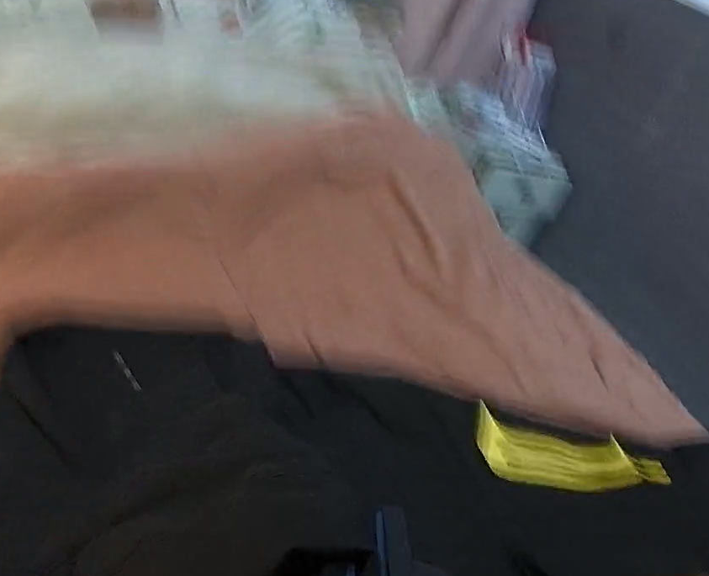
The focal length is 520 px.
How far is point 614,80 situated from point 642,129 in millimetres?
190

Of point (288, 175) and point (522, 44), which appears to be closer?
point (288, 175)

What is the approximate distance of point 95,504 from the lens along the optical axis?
0.999 ft

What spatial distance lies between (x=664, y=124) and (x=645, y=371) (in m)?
1.02

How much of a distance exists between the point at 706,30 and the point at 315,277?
1465mm

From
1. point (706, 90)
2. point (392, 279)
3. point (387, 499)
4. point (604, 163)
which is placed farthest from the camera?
point (604, 163)

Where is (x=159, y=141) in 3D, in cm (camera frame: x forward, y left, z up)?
(66.4, 26.5, 21.1)

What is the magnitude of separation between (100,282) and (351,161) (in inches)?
14.61

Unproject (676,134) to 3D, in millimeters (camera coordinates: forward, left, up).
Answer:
(1296, -944, 507)

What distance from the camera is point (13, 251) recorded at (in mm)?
462

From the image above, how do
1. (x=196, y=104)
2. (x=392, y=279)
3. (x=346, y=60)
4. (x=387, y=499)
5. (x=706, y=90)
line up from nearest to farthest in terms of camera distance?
(x=387, y=499), (x=392, y=279), (x=196, y=104), (x=346, y=60), (x=706, y=90)

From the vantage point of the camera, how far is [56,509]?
291mm

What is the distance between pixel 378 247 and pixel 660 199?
1.16 m

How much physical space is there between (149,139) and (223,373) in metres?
0.41

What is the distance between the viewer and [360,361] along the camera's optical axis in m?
0.52

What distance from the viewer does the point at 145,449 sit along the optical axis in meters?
0.35

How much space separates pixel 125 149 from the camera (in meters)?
0.62

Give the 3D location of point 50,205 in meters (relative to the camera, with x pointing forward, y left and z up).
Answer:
(0.484, 0.322, 0.102)

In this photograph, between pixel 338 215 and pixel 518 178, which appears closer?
pixel 338 215

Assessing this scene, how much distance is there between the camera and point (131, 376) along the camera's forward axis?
40.5 cm

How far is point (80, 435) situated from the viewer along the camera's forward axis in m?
0.34

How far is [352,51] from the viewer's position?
96.8 centimetres

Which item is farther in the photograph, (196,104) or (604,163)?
(604,163)
